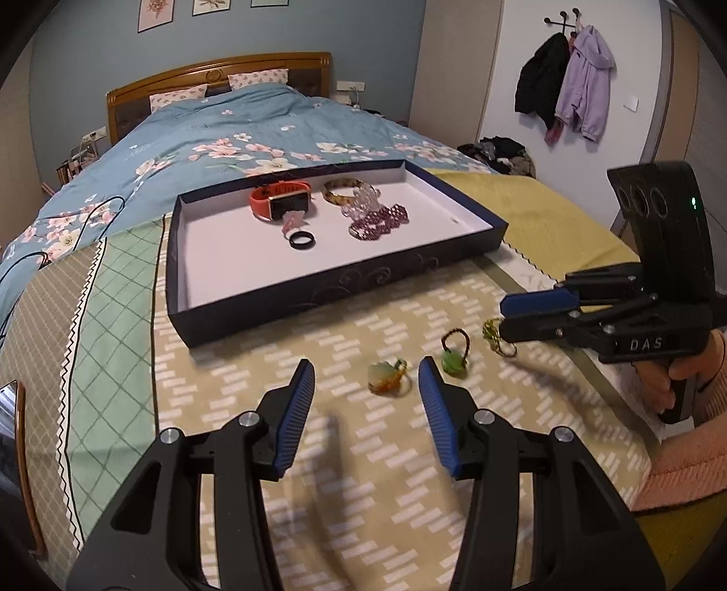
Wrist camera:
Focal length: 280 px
Between the patterned cloth at pixel (372, 459) and the tray at pixel (318, 291), how far is it?
About 0.108 metres
Camera distance of the patterned cloth at pixel (372, 459)?
About 0.121 metres
How far away from the viewer does the tray at pixel (318, 291) sit?
About 0.180 metres
Say the depth of the point at (245, 272).
About 0.208 metres
Estimate the distance that separates the point at (455, 496) and the point at (349, 125).
About 1.271 metres
distance camera the point at (349, 125)
About 1.061 metres
How far from the camera would you say the point at (531, 414) is?
About 0.142 metres
Need depth of the point at (369, 325) from the camera.
About 0.185 metres
